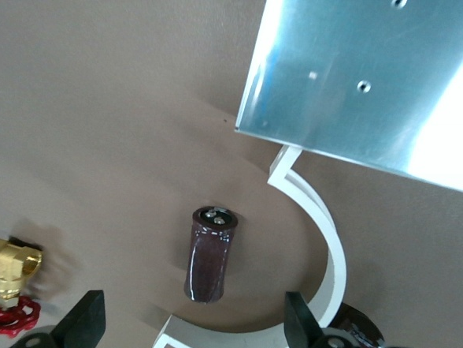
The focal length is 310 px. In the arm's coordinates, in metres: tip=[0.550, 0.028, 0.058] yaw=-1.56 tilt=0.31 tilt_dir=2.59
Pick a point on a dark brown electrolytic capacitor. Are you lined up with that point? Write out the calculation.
Dark brown electrolytic capacitor: at (211, 254)
Spot straight below the gripper: (207, 267)
Error right in the picture ≈ 0.002 m
Error up in the picture ≈ 0.010 m
Picture right, in the arm's axes = (cos(yaw), sin(yaw)) = (cos(-1.56), sin(-1.56)) = (0.011, -1.000)
Picture up, in the arm's axes = (-sin(yaw), cos(yaw)) = (1.000, 0.011)
Move = error right × picture right + error up × picture up = 0.002 × (0.011, -1.000) + 0.010 × (1.000, 0.011) = (0.010, -0.002) m
Goal = tip + move = (0.550, 0.028) + (0.010, -0.002) = (0.560, 0.026) m
Length of the move = √(0.010² + (-0.002)²) = 0.010 m
Lined up (within 0.02 m)? 0.010 < 0.02, so yes
